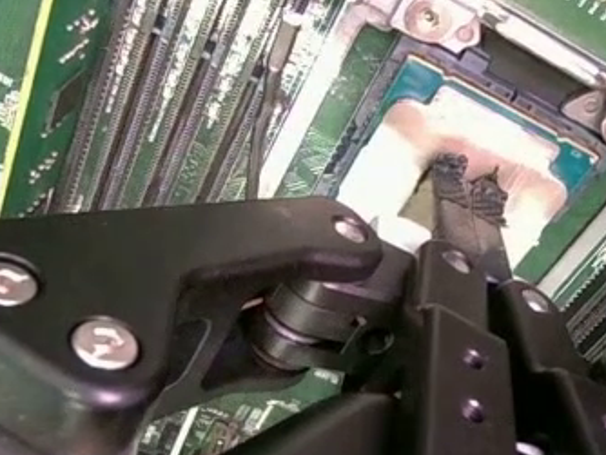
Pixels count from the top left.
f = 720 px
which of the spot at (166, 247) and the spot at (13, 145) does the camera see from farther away The spot at (13, 145), it's more distant.
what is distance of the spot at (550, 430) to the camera 9.1 centimetres from the camera.
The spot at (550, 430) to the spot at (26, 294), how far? Close to 6.5 centimetres.
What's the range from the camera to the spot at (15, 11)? Estimated at 15.2 centimetres.
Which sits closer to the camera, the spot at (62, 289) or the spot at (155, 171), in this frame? The spot at (62, 289) is nearer the lens.
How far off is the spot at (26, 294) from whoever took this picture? Roughly 7.4 centimetres.
